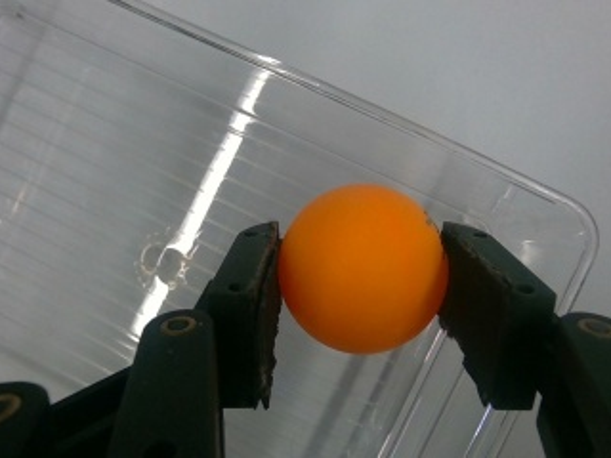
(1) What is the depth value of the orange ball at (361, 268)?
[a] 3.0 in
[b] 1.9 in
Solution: a
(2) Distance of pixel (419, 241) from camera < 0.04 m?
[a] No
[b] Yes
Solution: a
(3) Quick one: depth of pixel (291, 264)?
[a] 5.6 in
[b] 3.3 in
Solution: b
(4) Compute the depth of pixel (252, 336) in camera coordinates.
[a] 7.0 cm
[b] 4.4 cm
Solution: a
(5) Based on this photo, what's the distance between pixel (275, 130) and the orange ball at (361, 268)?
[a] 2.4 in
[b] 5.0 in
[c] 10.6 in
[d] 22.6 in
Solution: b
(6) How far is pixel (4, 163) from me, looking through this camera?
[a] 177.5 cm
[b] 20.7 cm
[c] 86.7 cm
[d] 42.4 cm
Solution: b
